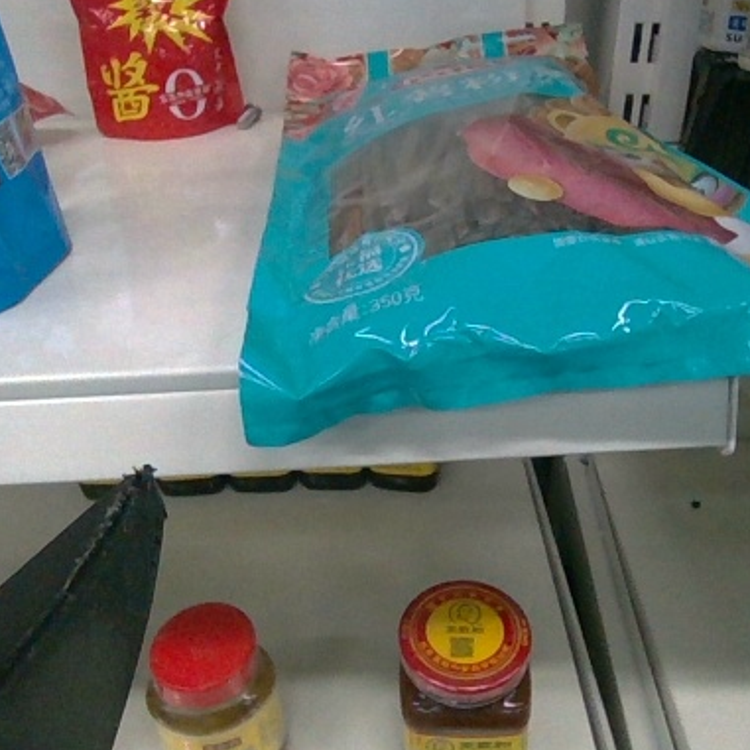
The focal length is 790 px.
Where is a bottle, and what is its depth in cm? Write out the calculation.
Position in the image: (211, 693)
Opposite edges: (149, 707), (276, 683)
Span in pixels = √((276 − 149)² + (707 − 683)²) = 129 px
True span ≈ 6.6 cm
Depth = focal length × true span / span in pixels = 790 × 6.6 / 129 = 40.4 cm
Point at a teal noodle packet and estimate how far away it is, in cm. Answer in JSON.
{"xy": [483, 241], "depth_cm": 25.8}
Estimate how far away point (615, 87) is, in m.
0.572
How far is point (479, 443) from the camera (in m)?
0.257
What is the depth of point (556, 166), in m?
0.301
